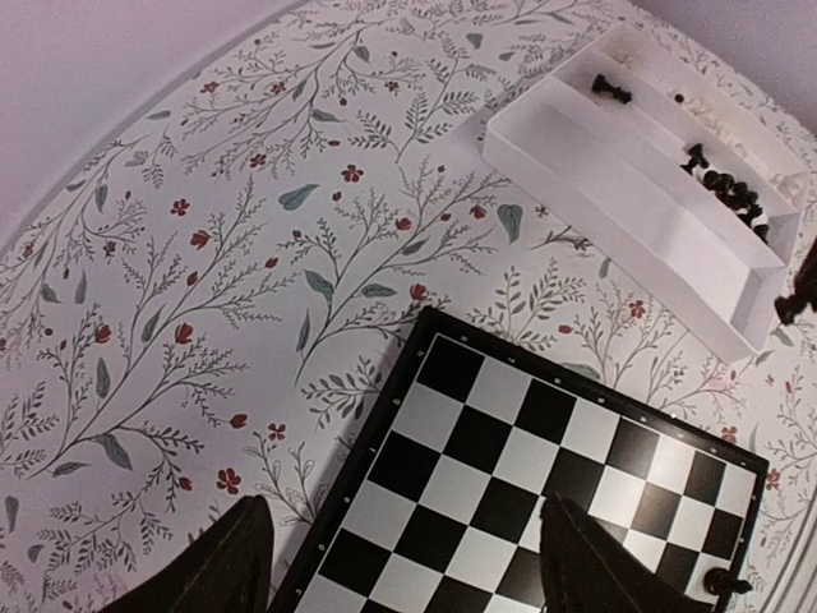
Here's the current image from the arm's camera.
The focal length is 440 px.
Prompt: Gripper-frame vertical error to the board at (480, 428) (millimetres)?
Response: down: 82

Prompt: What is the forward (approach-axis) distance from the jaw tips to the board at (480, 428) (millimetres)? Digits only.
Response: 123

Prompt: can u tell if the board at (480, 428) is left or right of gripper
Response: right

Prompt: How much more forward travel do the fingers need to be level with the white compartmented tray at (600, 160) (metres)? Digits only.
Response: 0.289

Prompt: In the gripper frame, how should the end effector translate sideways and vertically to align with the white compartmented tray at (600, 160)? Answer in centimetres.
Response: right: 16.5 and up: 5.2

